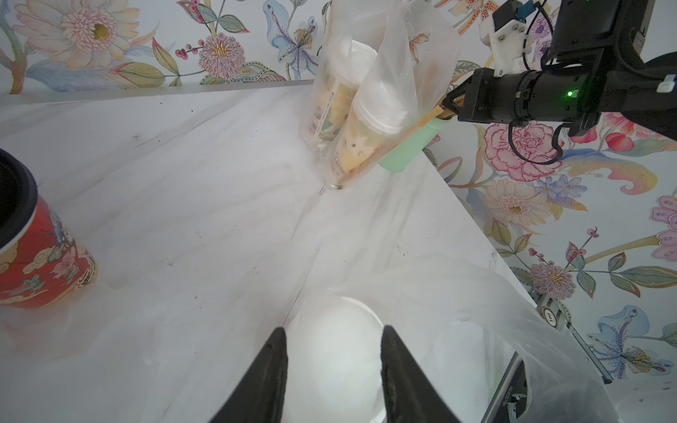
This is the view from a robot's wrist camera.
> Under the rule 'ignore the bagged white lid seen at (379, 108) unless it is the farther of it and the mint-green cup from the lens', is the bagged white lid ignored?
Yes
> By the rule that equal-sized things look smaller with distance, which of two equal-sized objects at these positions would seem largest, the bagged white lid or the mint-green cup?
The bagged white lid
